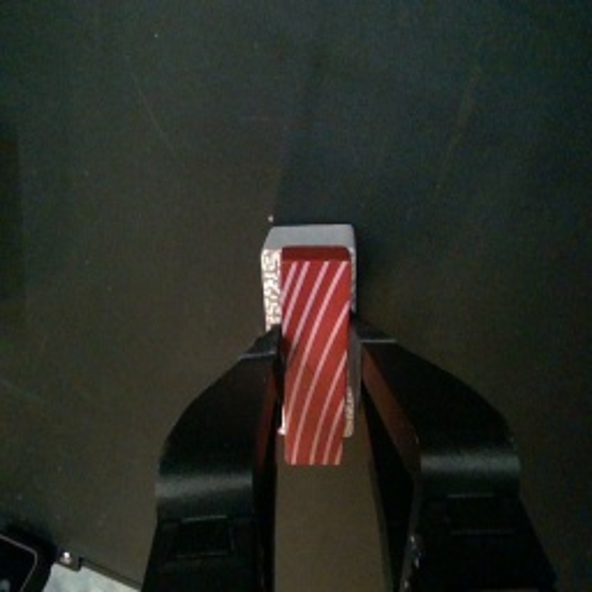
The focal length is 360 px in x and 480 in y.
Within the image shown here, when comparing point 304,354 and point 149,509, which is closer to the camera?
point 304,354

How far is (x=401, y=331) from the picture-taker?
0.584ft

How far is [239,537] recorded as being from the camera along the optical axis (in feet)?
0.230

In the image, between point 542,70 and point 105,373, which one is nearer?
point 542,70

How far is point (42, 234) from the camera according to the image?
199 mm

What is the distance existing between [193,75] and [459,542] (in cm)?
15.6

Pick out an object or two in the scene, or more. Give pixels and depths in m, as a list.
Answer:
- salmon sushi (315,348): 0.132 m

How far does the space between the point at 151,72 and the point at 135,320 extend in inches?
3.98

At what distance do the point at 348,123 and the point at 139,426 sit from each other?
7.48 inches

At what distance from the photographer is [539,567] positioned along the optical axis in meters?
0.064

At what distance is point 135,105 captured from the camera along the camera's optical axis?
0.539 ft

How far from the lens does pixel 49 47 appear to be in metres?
0.163

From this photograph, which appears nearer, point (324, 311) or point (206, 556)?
point (206, 556)

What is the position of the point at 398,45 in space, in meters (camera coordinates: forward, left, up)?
(0.139, -0.040, 0.073)

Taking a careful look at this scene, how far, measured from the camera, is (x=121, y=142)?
172 mm

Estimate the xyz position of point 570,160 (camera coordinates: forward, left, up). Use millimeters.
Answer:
(141, -108, 40)

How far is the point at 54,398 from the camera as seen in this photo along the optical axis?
9.55 inches

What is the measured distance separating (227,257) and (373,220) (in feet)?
0.238
